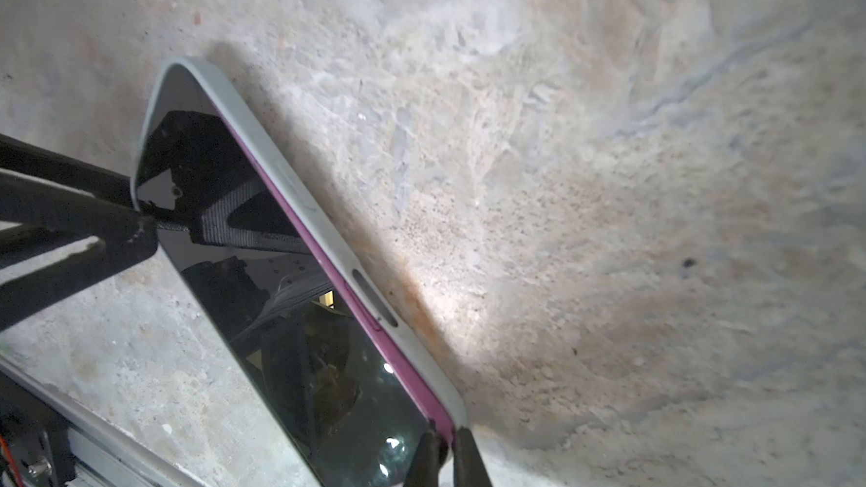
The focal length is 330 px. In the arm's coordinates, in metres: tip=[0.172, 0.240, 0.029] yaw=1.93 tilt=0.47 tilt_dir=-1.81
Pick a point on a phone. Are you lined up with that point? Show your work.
Phone: pixel (351, 383)
Where the gripper would land: (457, 413)
Offset right in the picture ~ -0.035 m
Offset up in the picture ~ 0.008 m
Picture right, in the arm's axes = (cos(yaw), sin(yaw)) = (cos(1.93), sin(1.93)) = (-0.352, 0.936)
Picture up, in the arm's axes = (-sin(yaw), cos(yaw)) = (-0.936, -0.352)
Move = offset right * picture right + offset up * picture up = -0.035 * (-0.352, 0.936) + 0.008 * (-0.936, -0.352) = (0.005, -0.036) m
Target = tip + move = (0.172, 0.240) + (0.005, -0.036) = (0.177, 0.204) m
Distance to move = sqrt(0.005**2 + (-0.036)**2) = 0.036 m
Lined up (within 0.02 m)? 0.036 >= 0.02, so no
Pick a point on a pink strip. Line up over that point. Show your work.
Pink strip: pixel (423, 395)
Where the gripper would land: (457, 413)
Offset right in the picture ~ -0.005 m
Offset up in the picture ~ 0.014 m
Picture right, in the arm's axes = (cos(yaw), sin(yaw)) = (cos(1.93), sin(1.93)) = (-0.352, 0.936)
Picture up, in the arm's axes = (-sin(yaw), cos(yaw)) = (-0.936, -0.352)
Move = offset right * picture right + offset up * picture up = -0.005 * (-0.352, 0.936) + 0.014 * (-0.936, -0.352) = (-0.011, -0.010) m
Target = tip + move = (0.172, 0.240) + (-0.011, -0.010) = (0.161, 0.230) m
Distance to move = sqrt((-0.011)**2 + (-0.010)**2) = 0.015 m
Already lined up (within 0.02 m)? 0.015 < 0.02, so yes
